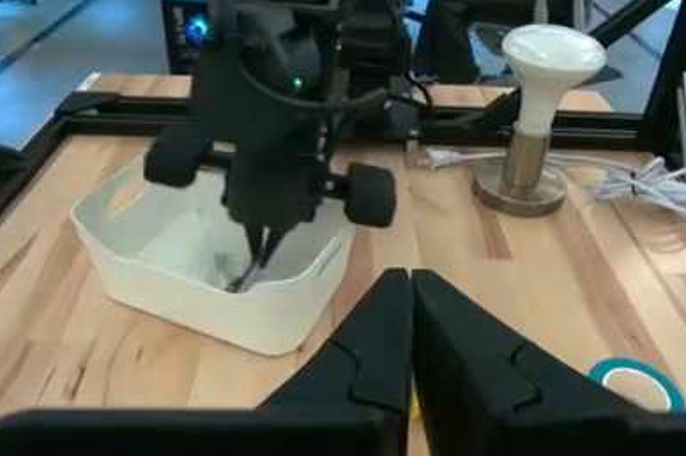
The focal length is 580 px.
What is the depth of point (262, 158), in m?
0.346
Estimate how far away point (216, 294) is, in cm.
38.5
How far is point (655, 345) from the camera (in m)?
0.451
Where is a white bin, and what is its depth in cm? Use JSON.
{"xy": [168, 248], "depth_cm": 51.7}
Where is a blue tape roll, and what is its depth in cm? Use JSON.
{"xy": [612, 364], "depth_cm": 40.1}
